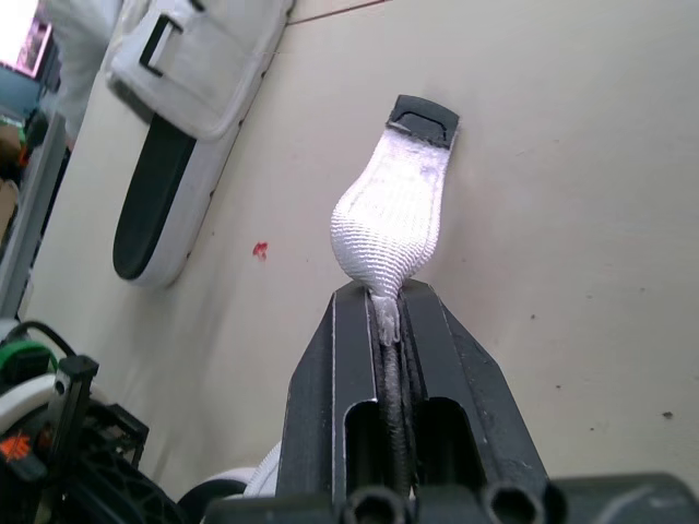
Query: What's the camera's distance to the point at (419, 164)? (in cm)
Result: 12.2 cm
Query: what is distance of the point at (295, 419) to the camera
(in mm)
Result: 61 mm
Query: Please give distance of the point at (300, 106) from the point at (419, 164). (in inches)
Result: 5.1 in
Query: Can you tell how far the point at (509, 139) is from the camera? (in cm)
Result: 13.6 cm
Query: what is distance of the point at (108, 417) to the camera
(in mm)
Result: 204 mm
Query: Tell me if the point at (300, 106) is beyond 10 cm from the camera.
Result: Yes
